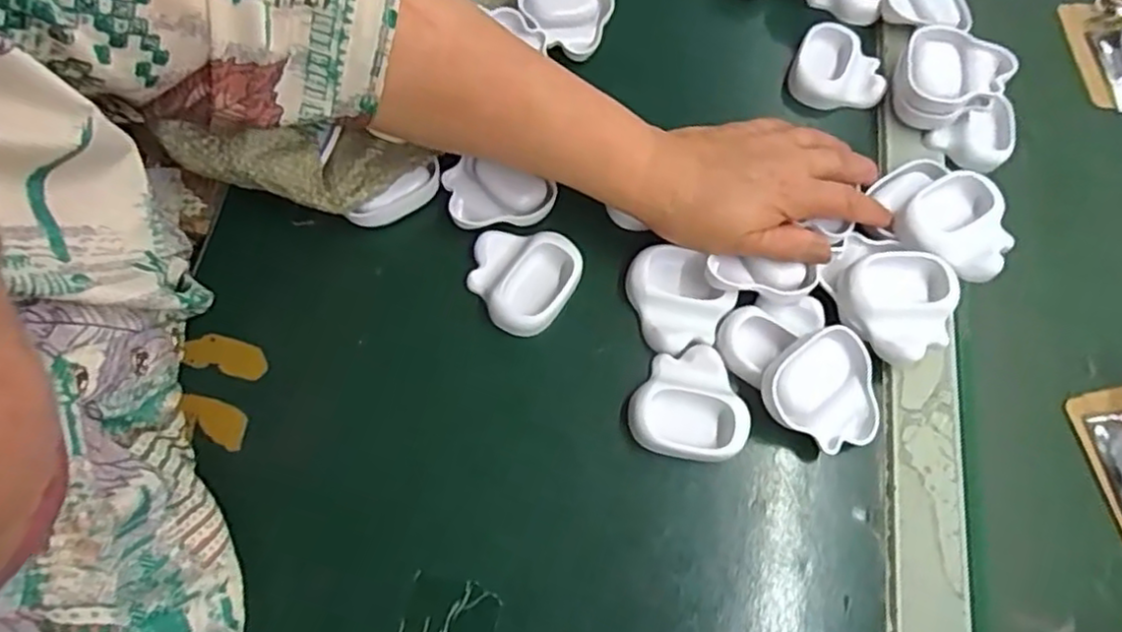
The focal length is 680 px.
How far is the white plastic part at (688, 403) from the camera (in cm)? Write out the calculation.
Edges: (627, 416), (750, 416)
True size: about 6.7 cm
Size in pixels = 750 - 627 = 123 px
Depth = focal length * true size / size in pixels = 680 * 6.7 / 123 = 37.0 cm
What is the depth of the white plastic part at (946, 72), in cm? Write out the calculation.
Edges: (894, 71), (1016, 71)
True size: about 8.0 cm
Size in pixels = 1016 - 894 = 122 px
Depth = focal length * true size / size in pixels = 680 * 8.0 / 122 = 44.6 cm
